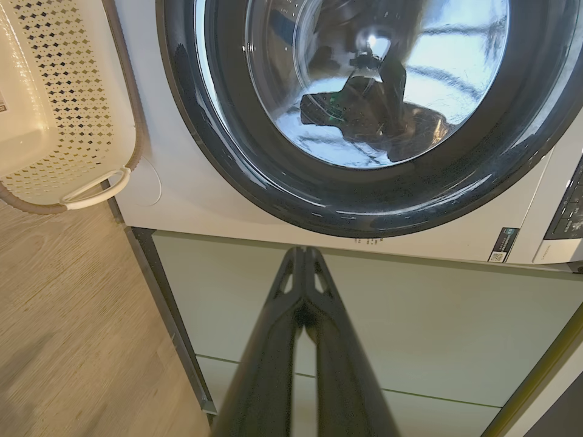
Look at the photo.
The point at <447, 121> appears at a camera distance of 13.9 inches.
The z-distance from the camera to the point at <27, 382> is 17.8 inches.
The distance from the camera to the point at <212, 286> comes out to 24.5 inches.
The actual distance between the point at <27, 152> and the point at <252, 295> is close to 17.0 inches.
